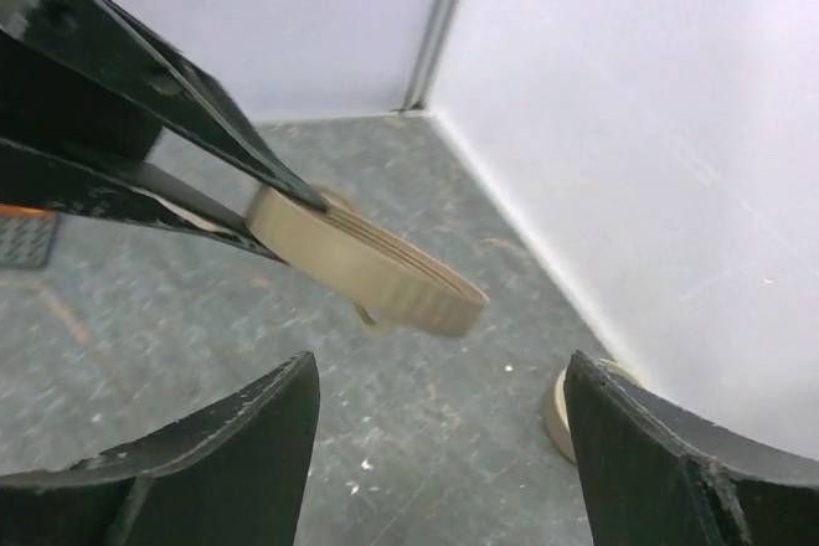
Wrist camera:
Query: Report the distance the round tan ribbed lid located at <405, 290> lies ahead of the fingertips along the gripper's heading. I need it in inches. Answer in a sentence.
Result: The approach depth from the fingertips to the round tan ribbed lid located at <405, 290> is about 1.8 inches.
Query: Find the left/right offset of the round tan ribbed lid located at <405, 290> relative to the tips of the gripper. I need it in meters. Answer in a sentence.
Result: Seen from the wrist camera, the round tan ribbed lid located at <405, 290> is offset from the fingertips by 0.014 meters to the left.
